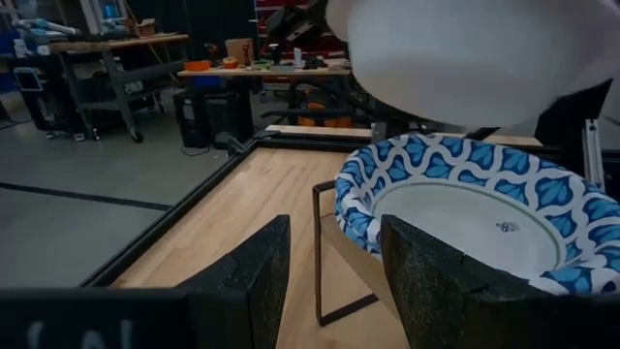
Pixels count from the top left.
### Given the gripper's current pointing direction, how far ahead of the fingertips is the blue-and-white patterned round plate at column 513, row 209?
Estimated 12.8 centimeters.

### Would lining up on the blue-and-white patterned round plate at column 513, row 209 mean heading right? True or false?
true

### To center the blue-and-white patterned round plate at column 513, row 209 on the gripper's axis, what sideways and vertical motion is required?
Move the gripper 15.0 centimeters right and 5.3 centimeters down.

